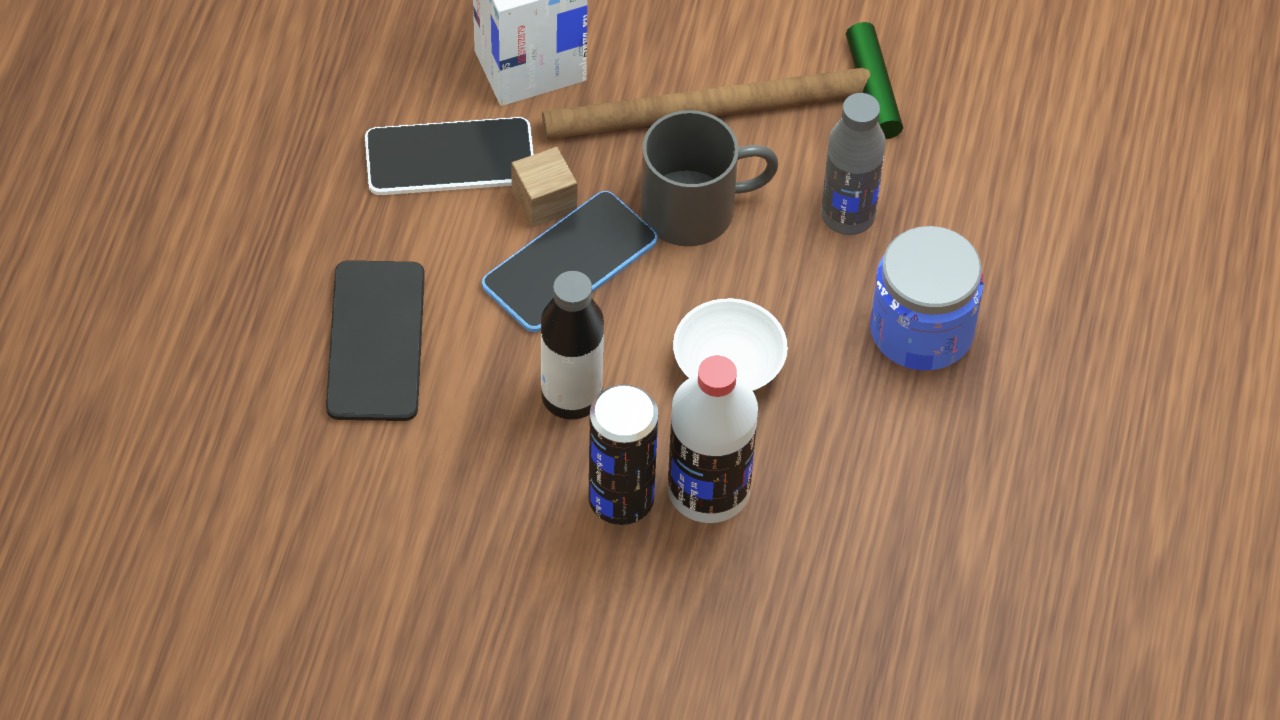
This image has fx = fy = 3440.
Not the pixel distance, the real one: how far is the bottle at pixel (571, 348) from the phone at pixel (569, 246)? Use metres. Tell me briefly.

My estimate is 0.19 metres.

In the actual world, the surface at (676, 421) is how far from the can at pixel (622, 454)? Use metres. Tell me briefly.

The distance is about 0.05 metres.

I'm wondering how far the surface at (880, 269) is from the surface at (1200, 406). Use metres. Tell me briefly.

It's about 0.29 metres.

So is the surface at (109, 141) further from the camera than 2 metres, would you say?

yes

From the camera, how far is the surface at (605, 243)? Use metres. Tell me briefly.

Maybe 2.90 metres.

